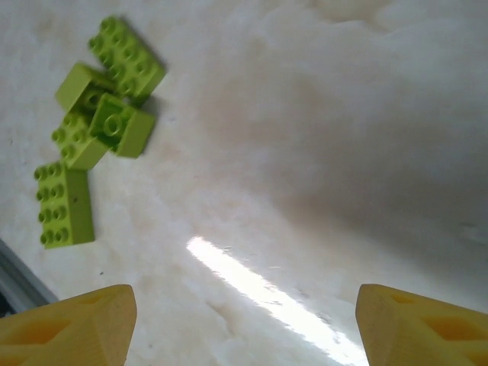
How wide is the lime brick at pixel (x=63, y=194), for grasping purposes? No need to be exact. 4 centimetres
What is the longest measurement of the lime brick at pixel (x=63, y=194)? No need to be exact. 6 centimetres
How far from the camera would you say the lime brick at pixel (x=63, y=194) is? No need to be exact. 22 centimetres
